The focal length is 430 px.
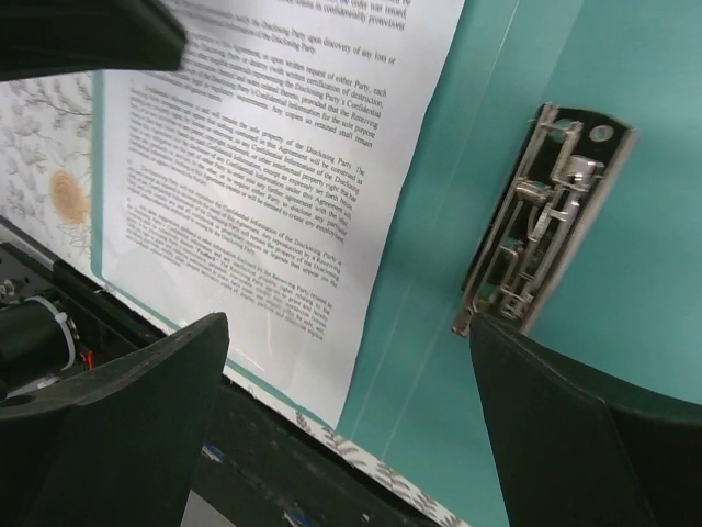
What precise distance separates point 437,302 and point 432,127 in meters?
0.078

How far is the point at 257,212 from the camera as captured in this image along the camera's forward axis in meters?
0.233

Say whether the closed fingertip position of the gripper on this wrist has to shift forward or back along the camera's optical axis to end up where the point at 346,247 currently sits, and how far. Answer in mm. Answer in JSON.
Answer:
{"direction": "forward", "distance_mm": 65}

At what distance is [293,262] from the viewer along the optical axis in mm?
232

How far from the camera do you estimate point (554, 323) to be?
179mm

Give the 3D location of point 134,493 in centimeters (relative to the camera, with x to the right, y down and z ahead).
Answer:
(-4.4, 4.5, 8.6)

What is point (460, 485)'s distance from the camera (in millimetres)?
225

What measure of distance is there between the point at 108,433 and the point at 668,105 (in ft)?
0.601

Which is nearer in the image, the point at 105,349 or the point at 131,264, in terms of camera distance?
the point at 131,264

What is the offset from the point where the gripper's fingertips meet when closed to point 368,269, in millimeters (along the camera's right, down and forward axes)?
(10, -19, 63)

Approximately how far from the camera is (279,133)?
8.41 inches

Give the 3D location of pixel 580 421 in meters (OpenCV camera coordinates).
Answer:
(0.041, 0.027, 0.077)

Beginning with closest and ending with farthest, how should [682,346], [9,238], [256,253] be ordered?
[682,346], [256,253], [9,238]

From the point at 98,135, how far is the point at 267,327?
16.9 centimetres

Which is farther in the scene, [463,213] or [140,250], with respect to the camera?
[140,250]

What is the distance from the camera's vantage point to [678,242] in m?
0.151

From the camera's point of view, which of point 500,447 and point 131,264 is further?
point 131,264

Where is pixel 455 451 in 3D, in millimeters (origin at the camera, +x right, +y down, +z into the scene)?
(54, 94, 220)

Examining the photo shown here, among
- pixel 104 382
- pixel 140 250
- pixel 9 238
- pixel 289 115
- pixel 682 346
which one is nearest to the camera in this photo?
pixel 104 382

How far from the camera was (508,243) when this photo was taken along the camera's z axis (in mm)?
173

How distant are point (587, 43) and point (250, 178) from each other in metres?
0.161

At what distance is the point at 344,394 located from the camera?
9.56 inches

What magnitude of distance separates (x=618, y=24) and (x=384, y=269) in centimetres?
12.8

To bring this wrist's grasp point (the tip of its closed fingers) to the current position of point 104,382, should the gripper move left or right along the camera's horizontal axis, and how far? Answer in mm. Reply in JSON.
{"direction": "left", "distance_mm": 48}

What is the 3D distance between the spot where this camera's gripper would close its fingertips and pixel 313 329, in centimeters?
9.4

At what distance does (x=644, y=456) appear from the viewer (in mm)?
60

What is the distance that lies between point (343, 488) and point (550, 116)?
0.237 meters
